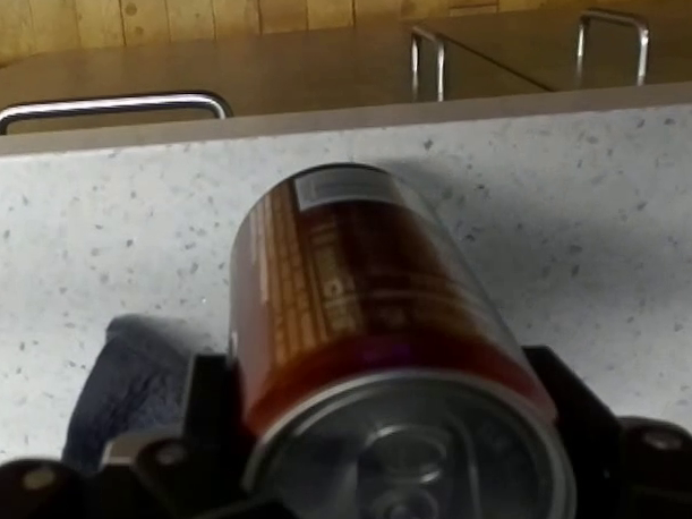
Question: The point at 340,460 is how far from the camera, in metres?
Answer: 0.128 metres

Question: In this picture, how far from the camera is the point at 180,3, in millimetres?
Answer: 1068 millimetres

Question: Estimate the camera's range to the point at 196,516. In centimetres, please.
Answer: 10.2 centimetres

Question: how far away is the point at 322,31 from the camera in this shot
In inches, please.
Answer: 41.9 inches

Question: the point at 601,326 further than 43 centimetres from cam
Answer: no

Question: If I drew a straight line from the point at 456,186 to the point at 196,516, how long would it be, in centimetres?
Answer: 16.1 centimetres

